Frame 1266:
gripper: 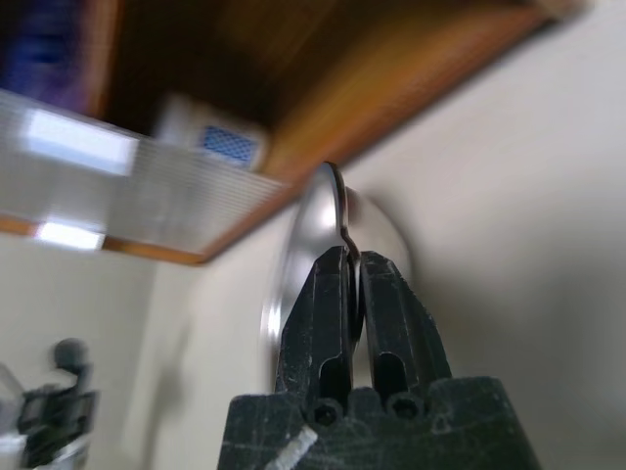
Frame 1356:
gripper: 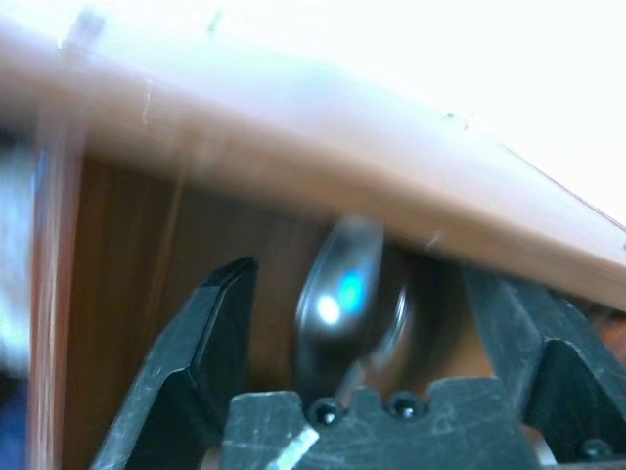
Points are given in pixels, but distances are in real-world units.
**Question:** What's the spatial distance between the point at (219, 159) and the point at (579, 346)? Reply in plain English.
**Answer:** Estimated: 2.9 in.

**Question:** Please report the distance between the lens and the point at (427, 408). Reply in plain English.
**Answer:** Looks like 2.4 in.

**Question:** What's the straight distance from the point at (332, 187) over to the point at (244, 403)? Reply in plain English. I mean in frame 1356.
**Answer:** My estimate is 1.5 in.

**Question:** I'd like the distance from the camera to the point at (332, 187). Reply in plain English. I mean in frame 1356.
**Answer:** Approximately 2.6 in.

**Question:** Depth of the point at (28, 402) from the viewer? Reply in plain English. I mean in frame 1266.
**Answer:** I'd say 15.7 in.

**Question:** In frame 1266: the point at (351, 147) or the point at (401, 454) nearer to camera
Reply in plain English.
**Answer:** The point at (401, 454) is nearer.

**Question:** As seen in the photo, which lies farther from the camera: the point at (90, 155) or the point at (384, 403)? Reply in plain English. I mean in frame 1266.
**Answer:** The point at (90, 155), I'd say.

